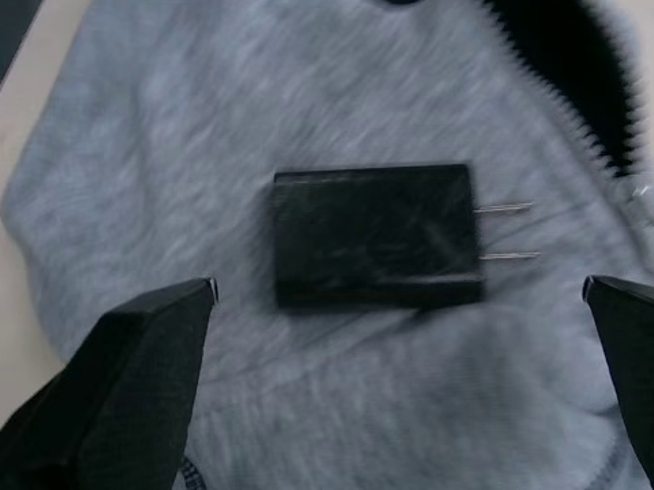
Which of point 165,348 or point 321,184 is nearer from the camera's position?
point 165,348

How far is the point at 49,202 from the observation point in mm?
149

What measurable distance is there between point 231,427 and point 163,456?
43mm

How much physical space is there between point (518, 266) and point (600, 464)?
0.048 meters

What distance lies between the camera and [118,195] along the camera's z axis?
0.493 ft

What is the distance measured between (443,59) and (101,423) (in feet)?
0.454

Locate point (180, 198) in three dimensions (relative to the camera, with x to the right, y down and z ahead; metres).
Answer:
(-0.039, -0.012, 0.147)

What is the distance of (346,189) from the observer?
0.440 feet

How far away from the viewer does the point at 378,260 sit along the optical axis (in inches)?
4.95

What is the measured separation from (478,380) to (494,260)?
3.2 cm

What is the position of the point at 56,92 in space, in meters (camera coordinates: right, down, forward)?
(-0.081, -0.046, 0.167)

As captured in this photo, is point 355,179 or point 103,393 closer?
point 103,393

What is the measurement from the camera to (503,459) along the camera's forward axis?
10.9 cm

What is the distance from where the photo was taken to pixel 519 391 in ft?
0.371

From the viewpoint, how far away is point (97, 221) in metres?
0.146

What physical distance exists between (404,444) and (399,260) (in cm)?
4.1

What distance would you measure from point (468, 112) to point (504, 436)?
8.9cm

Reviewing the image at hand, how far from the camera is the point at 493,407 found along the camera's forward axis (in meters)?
0.114

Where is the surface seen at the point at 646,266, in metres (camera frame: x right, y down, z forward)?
(0.081, 0.006, 0.132)

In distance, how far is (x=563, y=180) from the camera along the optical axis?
0.460 ft

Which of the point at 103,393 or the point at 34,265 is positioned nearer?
the point at 103,393
